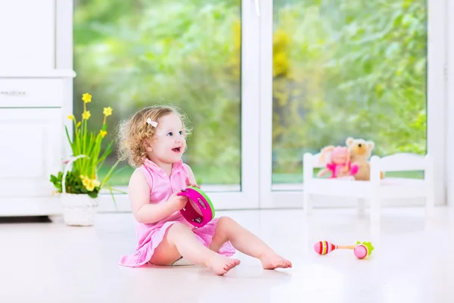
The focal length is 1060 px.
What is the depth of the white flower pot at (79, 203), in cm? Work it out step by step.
Edges: (79, 155), (79, 226)
Actual size ~ 31.8 cm
Size in the image = 226 - 155 = 71 px
Depth = focal length * actual size / size in the image = 1060 * 31.8 / 71 = 474.8 cm
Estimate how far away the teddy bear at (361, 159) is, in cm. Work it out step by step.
Edges: (360, 138), (360, 180)
Actual size ~ 21.0 cm
Size in the image = 180 - 138 = 42 px
Depth = focal length * actual size / size in the image = 1060 * 21.0 / 42 = 530.0 cm
